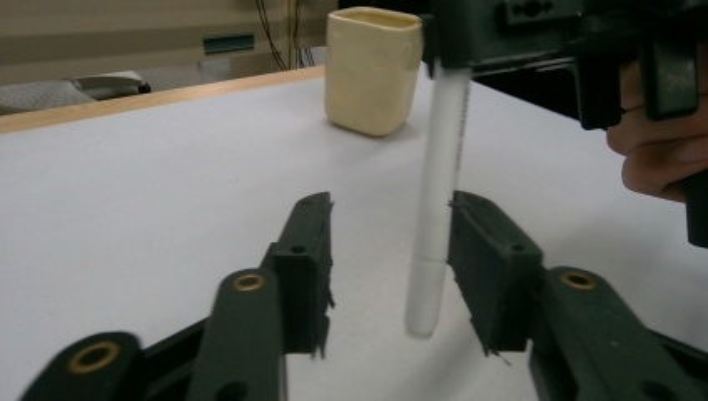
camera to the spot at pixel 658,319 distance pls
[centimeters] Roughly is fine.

22 centimeters

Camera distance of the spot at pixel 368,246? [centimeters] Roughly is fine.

25 centimeters

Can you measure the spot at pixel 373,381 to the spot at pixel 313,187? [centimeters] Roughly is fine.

17 centimeters

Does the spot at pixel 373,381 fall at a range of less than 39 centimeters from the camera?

yes

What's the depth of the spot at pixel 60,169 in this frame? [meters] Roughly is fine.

0.29 meters

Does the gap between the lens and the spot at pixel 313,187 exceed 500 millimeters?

no

